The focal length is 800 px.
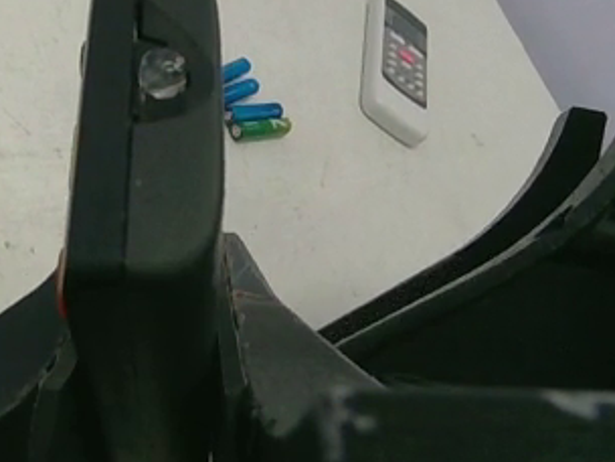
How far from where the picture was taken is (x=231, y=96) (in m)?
0.440

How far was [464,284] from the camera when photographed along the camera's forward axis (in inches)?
6.49

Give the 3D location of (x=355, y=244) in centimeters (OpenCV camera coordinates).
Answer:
(2.6, 0.7, 47.4)

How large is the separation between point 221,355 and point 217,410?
5.5 centimetres

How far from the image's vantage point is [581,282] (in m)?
0.161

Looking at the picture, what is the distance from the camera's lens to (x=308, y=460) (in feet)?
0.112

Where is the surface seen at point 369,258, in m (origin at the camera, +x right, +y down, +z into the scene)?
(0.035, 0.015, 0.477)

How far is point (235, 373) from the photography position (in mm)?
84

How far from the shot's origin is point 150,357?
6.7 centimetres

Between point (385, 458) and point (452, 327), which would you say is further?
point (452, 327)

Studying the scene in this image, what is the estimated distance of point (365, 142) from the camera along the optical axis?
529 millimetres

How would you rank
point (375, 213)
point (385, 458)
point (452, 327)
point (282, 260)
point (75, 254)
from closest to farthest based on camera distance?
1. point (385, 458)
2. point (75, 254)
3. point (452, 327)
4. point (282, 260)
5. point (375, 213)

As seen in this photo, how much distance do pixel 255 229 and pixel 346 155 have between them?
0.368 ft

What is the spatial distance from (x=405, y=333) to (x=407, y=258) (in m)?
0.338

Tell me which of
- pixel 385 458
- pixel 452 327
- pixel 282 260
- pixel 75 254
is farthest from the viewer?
pixel 282 260

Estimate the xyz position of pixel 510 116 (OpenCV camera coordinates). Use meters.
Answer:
(0.172, -0.099, 0.702)

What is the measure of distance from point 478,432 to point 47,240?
0.315m

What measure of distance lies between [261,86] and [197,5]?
40.9 cm

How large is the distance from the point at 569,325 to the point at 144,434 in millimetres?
135

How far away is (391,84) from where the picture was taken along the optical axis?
55.3 centimetres

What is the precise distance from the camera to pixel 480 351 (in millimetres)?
166

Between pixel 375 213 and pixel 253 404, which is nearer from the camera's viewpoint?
pixel 253 404
